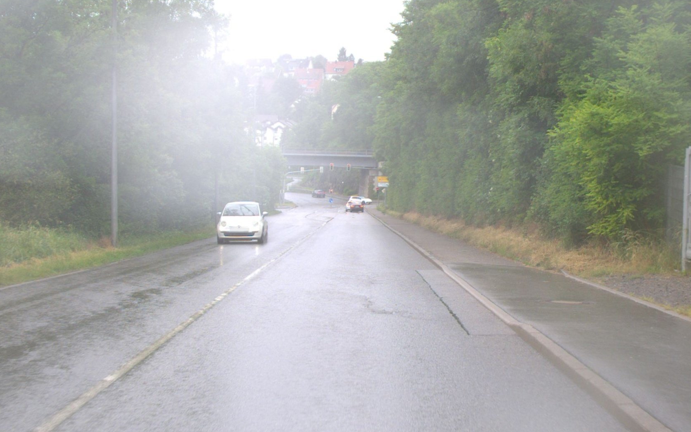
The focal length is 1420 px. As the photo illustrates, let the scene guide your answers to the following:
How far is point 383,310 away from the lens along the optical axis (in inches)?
745

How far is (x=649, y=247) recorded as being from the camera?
2726cm

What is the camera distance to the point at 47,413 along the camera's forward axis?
9971mm

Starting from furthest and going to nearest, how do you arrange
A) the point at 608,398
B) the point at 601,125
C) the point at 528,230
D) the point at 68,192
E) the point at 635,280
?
the point at 528,230 > the point at 68,192 > the point at 601,125 > the point at 635,280 > the point at 608,398

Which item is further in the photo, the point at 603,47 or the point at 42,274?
the point at 603,47

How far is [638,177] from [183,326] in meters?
14.4

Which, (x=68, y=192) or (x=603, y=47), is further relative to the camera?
(x=68, y=192)

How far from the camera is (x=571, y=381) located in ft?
38.7

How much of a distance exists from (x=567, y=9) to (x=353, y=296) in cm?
1991

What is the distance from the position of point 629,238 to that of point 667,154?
6.47ft

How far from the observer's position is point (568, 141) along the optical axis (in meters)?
34.0

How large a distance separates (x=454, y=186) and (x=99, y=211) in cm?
3743

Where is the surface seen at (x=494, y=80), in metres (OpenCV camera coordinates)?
(5.17, -4.67, 49.33)

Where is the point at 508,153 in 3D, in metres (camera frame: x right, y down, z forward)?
(5.32, -2.03, 46.39)

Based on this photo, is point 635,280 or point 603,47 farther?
point 603,47

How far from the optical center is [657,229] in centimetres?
2881

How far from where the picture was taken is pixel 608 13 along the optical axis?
103 feet

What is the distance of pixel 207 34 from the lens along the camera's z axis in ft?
166

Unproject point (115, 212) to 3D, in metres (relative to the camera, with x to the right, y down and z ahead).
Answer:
(-7.26, -0.11, 45.04)

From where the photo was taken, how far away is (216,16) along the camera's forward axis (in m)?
50.0

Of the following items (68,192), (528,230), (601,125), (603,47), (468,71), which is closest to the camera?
(601,125)

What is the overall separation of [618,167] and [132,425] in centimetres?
2069

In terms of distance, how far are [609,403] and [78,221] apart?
3252 cm
